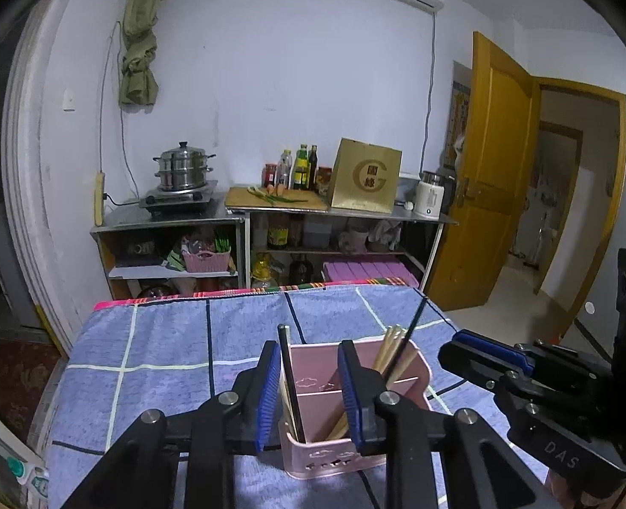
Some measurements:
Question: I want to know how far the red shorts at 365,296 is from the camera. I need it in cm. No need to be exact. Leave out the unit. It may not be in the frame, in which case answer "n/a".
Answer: n/a

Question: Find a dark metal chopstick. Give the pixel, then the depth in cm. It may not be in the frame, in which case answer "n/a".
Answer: 290,379, 16 cm

